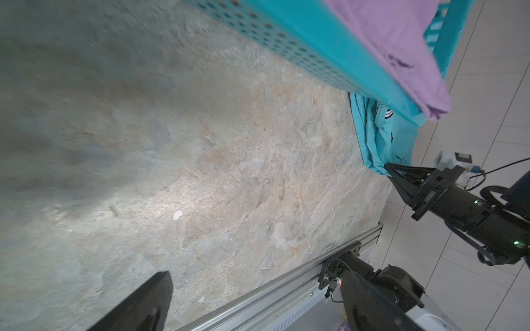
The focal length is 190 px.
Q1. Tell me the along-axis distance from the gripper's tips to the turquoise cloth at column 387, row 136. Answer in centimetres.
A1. Roughly 28.6 centimetres

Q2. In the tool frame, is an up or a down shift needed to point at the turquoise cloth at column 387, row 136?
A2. Down

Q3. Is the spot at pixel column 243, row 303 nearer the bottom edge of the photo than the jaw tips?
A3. Yes

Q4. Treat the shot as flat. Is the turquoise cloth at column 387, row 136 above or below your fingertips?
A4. Above

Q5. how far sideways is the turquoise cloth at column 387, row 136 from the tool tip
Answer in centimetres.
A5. Right: 24.6 centimetres

